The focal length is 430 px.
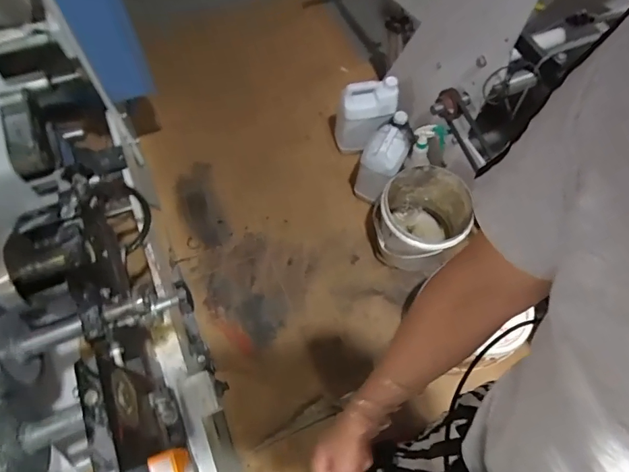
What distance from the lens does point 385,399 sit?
478 mm

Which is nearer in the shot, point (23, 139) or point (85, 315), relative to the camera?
point (85, 315)

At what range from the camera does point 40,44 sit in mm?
1035

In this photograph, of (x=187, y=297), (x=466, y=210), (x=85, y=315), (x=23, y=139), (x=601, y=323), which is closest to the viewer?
(x=601, y=323)

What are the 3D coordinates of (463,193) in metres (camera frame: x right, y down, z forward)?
(0.450, -0.127, 1.263)

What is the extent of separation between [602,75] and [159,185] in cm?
148.4

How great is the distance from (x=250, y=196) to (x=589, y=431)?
4.362ft

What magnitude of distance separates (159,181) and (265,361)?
2.410ft

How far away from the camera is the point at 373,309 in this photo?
134.9 centimetres

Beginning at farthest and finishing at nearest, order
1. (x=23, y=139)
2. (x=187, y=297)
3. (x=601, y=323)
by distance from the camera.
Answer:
1. (x=23, y=139)
2. (x=187, y=297)
3. (x=601, y=323)

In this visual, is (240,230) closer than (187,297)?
No

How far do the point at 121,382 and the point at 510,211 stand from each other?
60.9cm

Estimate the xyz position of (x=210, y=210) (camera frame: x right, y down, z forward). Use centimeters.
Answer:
(-34.2, -8.6, 143.3)

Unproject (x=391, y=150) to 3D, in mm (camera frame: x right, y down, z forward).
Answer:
(234, -259, 1276)

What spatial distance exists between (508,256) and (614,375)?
0.13 metres

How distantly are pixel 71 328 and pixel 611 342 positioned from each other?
73.0cm

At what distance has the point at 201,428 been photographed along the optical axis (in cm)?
94.0

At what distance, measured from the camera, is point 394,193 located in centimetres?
134.9

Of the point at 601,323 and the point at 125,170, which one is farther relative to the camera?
the point at 125,170

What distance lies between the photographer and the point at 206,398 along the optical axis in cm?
96.5

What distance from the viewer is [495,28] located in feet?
3.30

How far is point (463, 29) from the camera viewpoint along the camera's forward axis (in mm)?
1105

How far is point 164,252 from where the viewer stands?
1.39 metres
